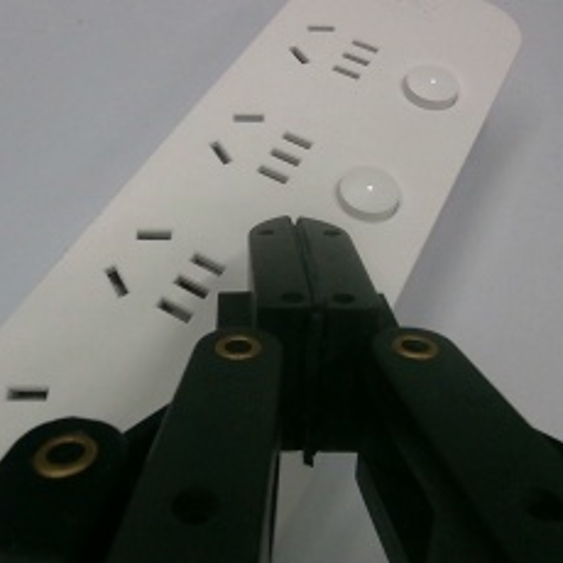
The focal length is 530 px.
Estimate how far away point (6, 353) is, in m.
0.11
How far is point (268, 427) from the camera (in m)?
0.06
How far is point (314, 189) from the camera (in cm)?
12.9
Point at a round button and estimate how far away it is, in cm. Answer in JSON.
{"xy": [365, 189], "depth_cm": 12.7}
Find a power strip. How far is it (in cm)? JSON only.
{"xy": [326, 135], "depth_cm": 13.7}
